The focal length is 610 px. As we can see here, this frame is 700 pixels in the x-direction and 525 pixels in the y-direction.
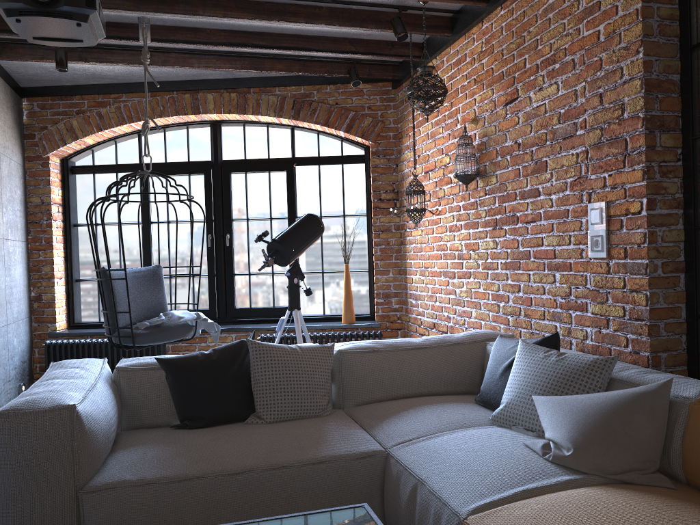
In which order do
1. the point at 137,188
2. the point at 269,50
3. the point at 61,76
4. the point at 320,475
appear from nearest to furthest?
1. the point at 320,475
2. the point at 269,50
3. the point at 61,76
4. the point at 137,188

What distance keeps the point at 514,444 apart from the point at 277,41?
10.8 ft

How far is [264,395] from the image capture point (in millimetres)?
2676

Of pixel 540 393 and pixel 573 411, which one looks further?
pixel 540 393

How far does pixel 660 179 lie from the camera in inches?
101

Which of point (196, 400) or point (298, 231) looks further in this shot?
point (298, 231)

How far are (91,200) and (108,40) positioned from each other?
130ft

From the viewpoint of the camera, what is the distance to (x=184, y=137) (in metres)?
42.1

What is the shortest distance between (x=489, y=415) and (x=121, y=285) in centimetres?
259

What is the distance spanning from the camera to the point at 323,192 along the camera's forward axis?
43263 mm

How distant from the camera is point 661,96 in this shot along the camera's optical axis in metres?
2.55

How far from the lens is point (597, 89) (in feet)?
9.19

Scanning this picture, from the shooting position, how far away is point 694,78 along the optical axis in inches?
99.4

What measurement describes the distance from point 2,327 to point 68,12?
290 centimetres

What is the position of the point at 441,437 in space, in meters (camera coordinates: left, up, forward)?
(-0.36, -0.67, 2.36)

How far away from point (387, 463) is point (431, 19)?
302 centimetres

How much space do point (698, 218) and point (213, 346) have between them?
4.07 meters

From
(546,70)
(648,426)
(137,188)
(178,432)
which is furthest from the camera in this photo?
(137,188)

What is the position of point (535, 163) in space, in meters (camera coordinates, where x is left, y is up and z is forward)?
(-1.01, 0.56, 3.31)

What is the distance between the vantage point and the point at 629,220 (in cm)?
263

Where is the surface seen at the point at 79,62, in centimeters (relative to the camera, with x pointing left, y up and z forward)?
(199, 150, 445)

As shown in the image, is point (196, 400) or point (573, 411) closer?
point (573, 411)

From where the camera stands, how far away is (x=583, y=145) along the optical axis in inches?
115
